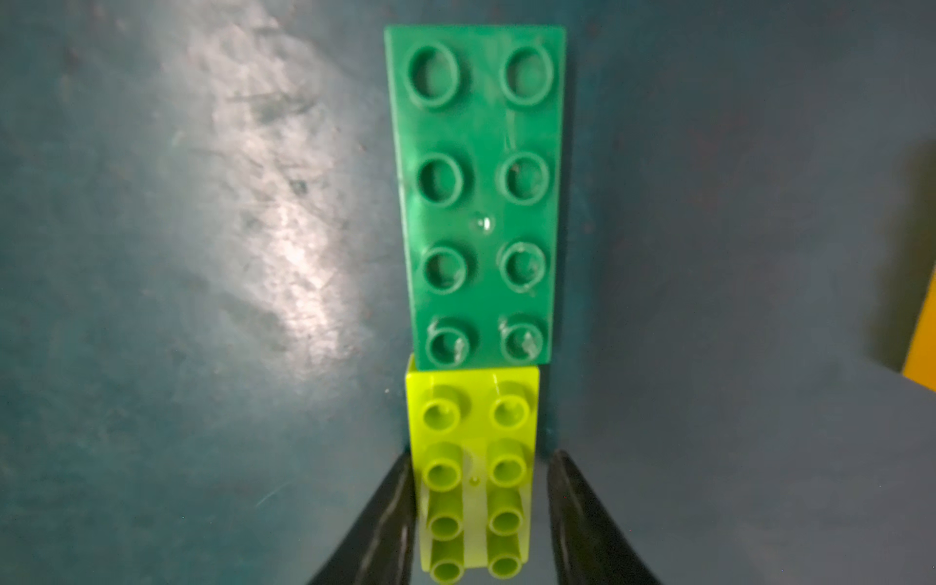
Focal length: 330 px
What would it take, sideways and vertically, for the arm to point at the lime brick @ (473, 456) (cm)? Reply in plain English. It needs 0.1 cm to the right and 1.2 cm up.
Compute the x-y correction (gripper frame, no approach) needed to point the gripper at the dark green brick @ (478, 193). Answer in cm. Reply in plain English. To line the gripper up with the dark green brick @ (478, 193) in its own frame, it should move 0.1 cm to the right and 7.4 cm up.
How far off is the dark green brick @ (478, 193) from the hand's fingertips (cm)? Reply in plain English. 7.5 cm in a straight line.
